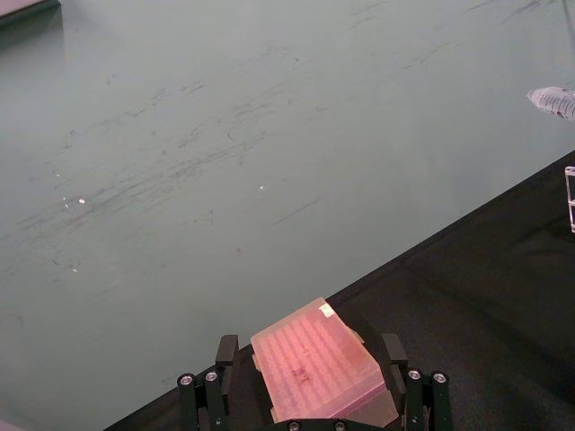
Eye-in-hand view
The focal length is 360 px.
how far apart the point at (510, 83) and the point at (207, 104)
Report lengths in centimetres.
Approx. 75.3 cm.
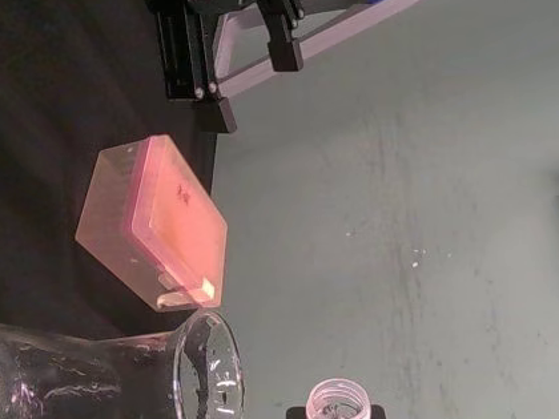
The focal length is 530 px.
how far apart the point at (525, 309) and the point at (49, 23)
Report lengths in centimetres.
Approx. 68.6 cm.
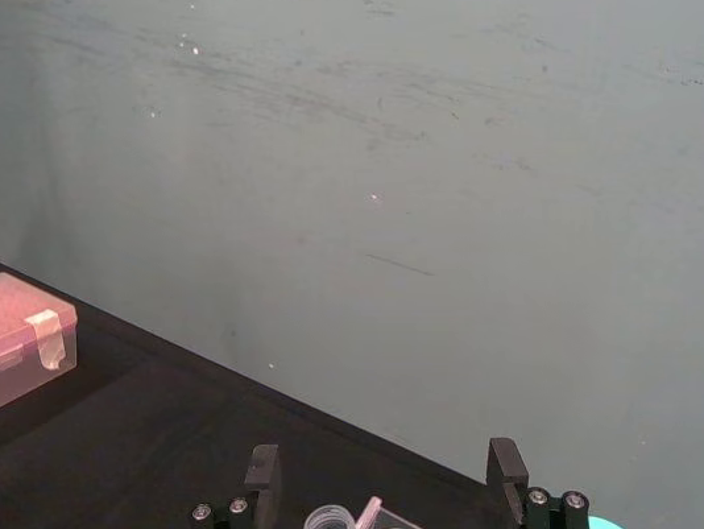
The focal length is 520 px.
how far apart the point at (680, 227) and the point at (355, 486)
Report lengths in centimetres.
Approx. 46.4 cm.
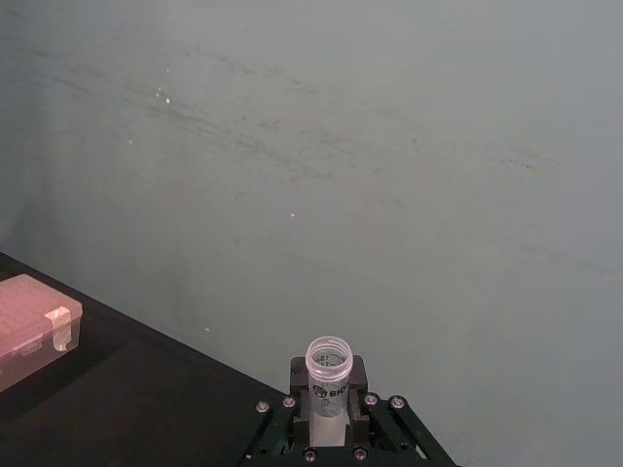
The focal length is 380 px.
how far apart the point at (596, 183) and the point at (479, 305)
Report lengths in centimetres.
Approx. 26.4 cm.
